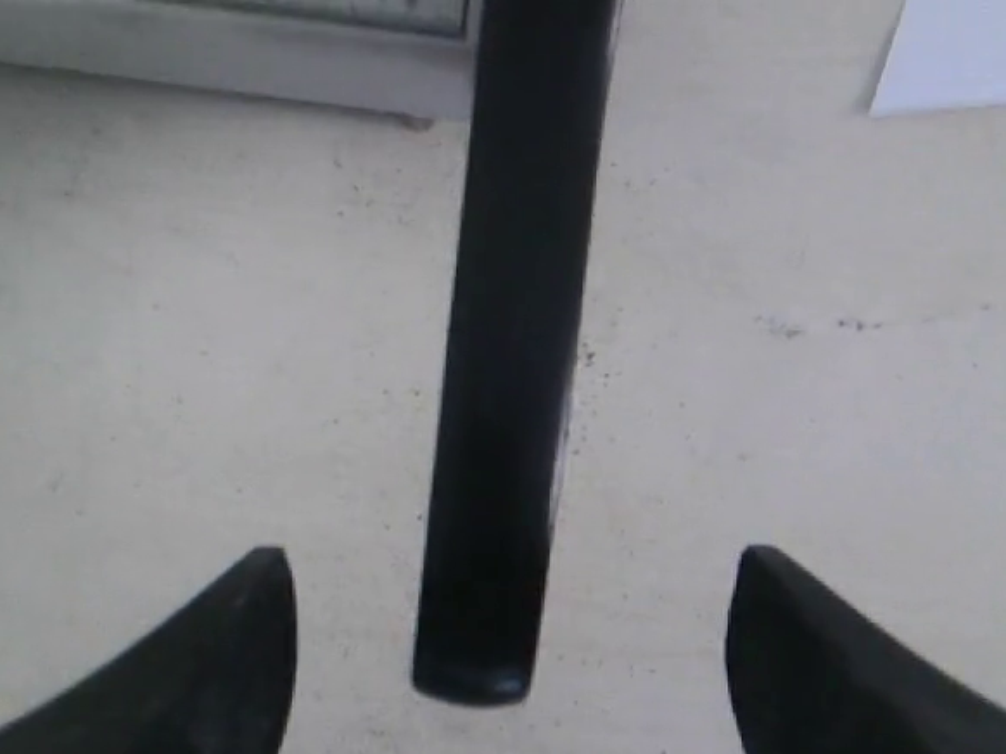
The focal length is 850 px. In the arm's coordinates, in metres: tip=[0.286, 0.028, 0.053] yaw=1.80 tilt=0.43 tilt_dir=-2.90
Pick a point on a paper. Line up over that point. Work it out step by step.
Paper: pixel (961, 52)
Going straight down, the gripper lands at: (512, 548)
Offset right in the image ≈ 0.097 m
Offset up in the image ≈ 0.110 m
Image right, in the arm's axes = (cos(yaw), sin(yaw)) = (cos(1.80), sin(1.80)) = (-0.227, 0.974)
Image up, in the arm's axes = (-sin(yaw), cos(yaw)) = (-0.974, -0.227)
Move = offset right × image right + offset up × image up = 0.097 × (-0.227, 0.974) + 0.110 × (-0.974, -0.227) = (-0.129, 0.070) m
Target = tip + move = (0.286, 0.028) + (-0.129, 0.070) = (0.157, 0.098) m
Length of the move = √((-0.129)² + 0.070²) = 0.147 m
Lined up already (within 0.02 m)? 0.147 ≥ 0.02, so no
